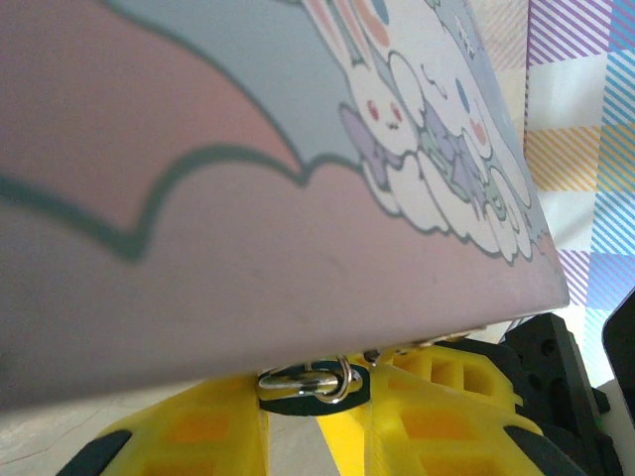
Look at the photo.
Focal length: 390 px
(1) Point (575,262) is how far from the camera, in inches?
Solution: 22.6 in
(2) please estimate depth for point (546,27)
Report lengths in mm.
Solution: 516 mm
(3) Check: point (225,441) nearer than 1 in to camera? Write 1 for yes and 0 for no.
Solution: 0
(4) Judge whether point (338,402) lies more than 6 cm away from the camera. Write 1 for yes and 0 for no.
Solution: 1
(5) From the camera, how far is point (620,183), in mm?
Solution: 513 mm
